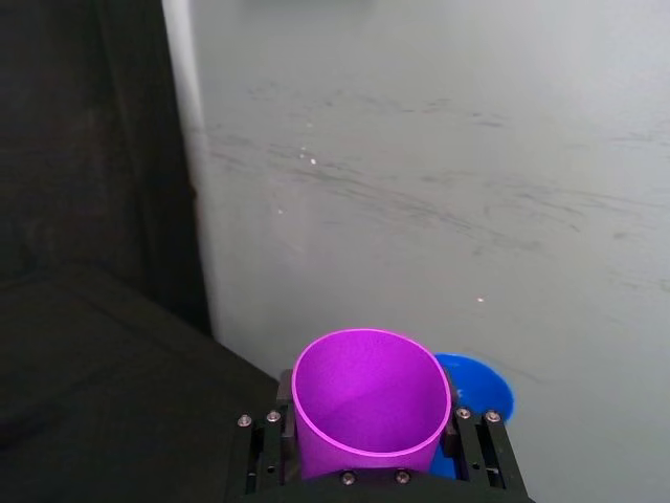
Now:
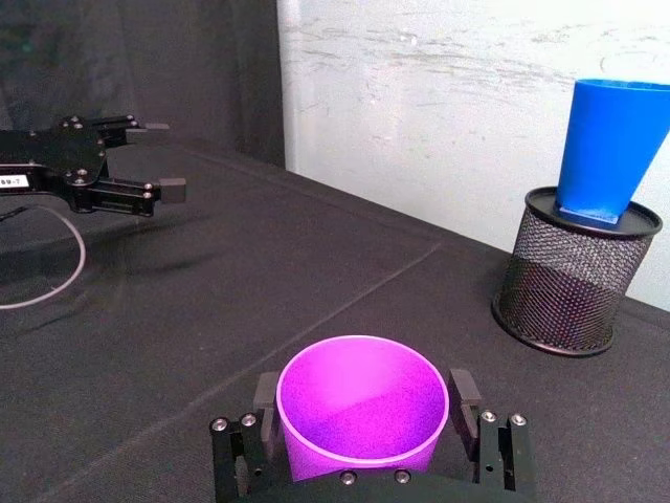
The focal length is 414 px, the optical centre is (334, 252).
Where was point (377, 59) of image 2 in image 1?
[280, 172]
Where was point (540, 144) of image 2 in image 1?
[439, 277]
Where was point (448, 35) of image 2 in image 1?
[344, 160]
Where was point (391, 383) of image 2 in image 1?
moved
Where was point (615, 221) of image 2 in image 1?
out of view
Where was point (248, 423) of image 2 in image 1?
on the gripper
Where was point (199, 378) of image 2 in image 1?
out of view
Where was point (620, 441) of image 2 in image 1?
out of view
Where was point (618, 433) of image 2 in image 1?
out of view
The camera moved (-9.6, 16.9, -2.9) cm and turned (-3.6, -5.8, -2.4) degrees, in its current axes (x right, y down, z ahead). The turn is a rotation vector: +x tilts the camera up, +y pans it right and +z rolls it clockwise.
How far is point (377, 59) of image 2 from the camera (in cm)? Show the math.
In image 1: (280, 172)
Lens distortion: small
Without the rotation = (280, 172) rotated by (3.6, 5.8, 2.4) degrees = (326, 144)
Parallax in y = 144 − 59 = 85 px
Pixels from centre = 144 − 252 = -108 px
Depth = (focal length × move down − pixels from centre × move ahead) / parallax = (414 × 16.9 − (-108) × (-2.9)) / 85 = (6996.6 − 313.2) / 85 = 6683.4 / 85 = 78.6 cm
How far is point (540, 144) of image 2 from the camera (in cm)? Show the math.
In image 1: (439, 277)
Lens distortion: small
Without the rotation = (439, 277) rotated by (3.6, 5.8, 2.4) degrees = (484, 257)
Parallax in y = 257 − 144 = 113 px
Pixels from centre = 257 − 252 = 5 px
Depth = (focal length × move down − pixels from centre × move ahead) / parallax = (414 × 16.9 − 5 × (-2.9)) / 113 = (6996.6 − (-14.5)) / 113 = 7011.1 / 113 = 62.0 cm
